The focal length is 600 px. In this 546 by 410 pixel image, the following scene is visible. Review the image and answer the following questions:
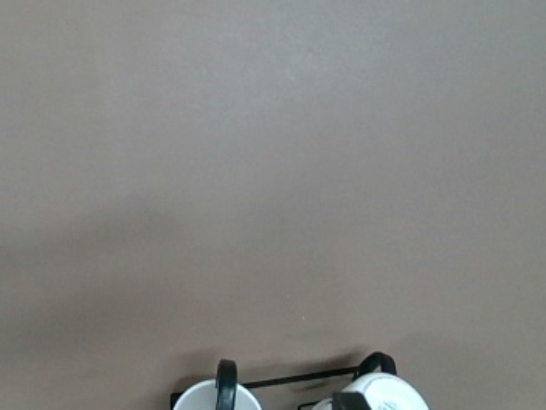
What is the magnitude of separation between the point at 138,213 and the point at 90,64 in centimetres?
16.3

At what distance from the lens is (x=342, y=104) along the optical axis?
63.9 centimetres

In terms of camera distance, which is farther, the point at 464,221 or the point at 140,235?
the point at 464,221

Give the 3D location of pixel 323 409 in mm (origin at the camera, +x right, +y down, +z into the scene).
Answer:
(47, 199, 602)

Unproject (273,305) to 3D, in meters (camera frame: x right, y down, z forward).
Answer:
(-0.001, 0.108, 0.661)

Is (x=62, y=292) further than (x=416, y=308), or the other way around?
(x=416, y=308)

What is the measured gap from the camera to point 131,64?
60.4 centimetres

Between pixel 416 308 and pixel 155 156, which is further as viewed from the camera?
pixel 416 308

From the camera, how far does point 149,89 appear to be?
61.1 cm

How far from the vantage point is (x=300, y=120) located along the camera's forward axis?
63.5cm

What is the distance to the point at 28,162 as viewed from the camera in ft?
1.985

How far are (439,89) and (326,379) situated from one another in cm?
33.5

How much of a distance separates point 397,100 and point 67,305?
0.414m

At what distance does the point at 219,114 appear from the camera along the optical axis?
0.624 metres

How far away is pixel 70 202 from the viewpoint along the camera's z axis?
24.29 inches

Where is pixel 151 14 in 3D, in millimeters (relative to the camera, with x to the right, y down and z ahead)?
(-125, -195, 600)

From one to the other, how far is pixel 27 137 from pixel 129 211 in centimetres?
13.3

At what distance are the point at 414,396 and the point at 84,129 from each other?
16.04 inches

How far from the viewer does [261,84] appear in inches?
24.61

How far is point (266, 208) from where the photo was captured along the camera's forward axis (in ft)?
2.114

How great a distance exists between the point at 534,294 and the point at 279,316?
0.279 m
